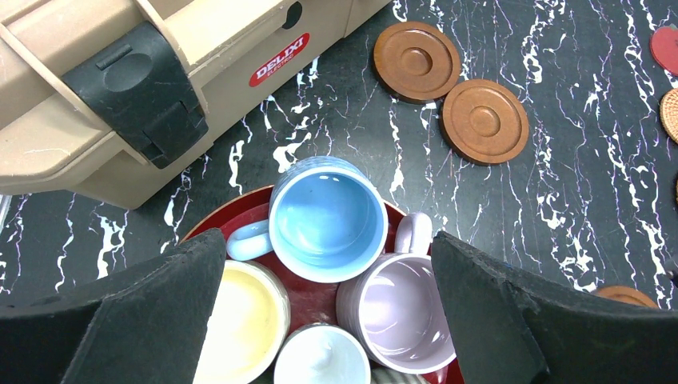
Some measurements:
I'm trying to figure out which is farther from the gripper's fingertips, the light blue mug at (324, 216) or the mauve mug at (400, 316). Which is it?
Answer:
mauve mug
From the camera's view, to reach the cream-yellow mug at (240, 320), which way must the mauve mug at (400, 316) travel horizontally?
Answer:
left
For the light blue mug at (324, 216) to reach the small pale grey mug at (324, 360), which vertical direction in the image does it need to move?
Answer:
down
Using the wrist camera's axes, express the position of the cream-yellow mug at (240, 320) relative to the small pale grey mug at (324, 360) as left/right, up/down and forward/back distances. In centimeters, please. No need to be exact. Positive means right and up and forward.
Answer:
[-6, 3, 1]
